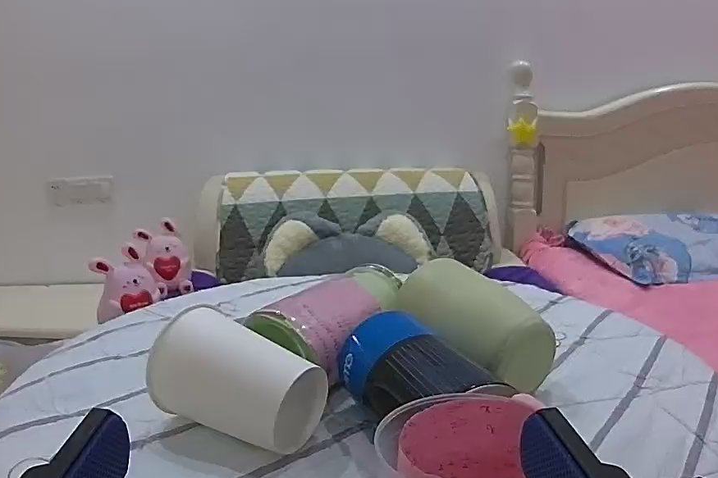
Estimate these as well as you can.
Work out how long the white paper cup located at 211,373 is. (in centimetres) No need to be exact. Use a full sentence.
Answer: Tip to tip, the white paper cup located at 211,373 measures about 10 centimetres.
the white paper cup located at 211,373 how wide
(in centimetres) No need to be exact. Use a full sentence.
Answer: In reality, the white paper cup located at 211,373 is 6 centimetres wide.
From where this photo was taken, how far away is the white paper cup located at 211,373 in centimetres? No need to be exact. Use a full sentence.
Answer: The estimated depth of the white paper cup located at 211,373 from the camera is 26 centimetres.
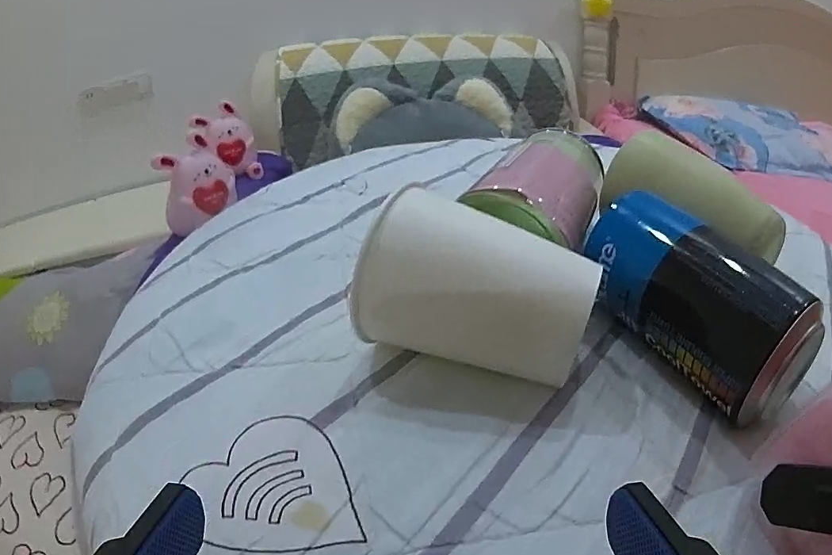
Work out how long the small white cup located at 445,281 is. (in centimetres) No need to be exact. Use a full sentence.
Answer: Tip to tip, the small white cup located at 445,281 measures about 9 centimetres.
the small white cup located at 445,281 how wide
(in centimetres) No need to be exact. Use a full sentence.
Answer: In reality, the small white cup located at 445,281 is 6 centimetres wide.
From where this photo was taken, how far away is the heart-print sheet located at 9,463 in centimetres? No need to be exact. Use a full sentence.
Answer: The estimated depth of the heart-print sheet located at 9,463 from the camera is 68 centimetres.
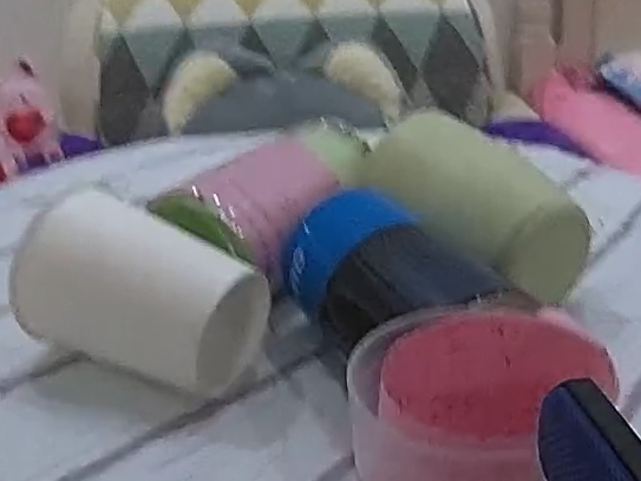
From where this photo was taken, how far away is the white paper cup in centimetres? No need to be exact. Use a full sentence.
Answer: The estimated depth of the white paper cup from the camera is 27 centimetres.
